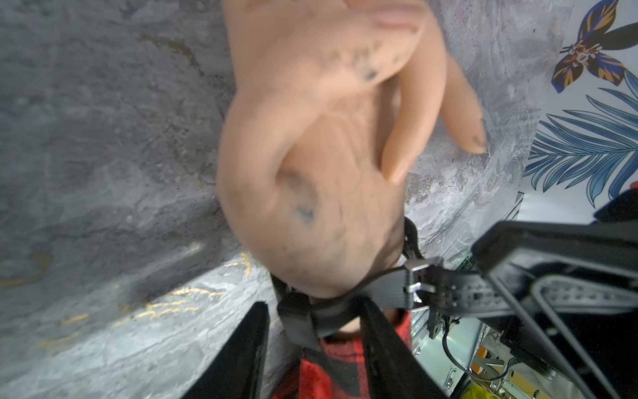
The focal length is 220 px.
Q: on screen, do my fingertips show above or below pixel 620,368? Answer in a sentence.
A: In the image, the fingertips are above pixel 620,368.
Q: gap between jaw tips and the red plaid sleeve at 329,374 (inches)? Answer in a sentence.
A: It measures 2.0 in.
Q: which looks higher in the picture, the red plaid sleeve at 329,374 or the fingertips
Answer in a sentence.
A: The fingertips are higher in the picture.
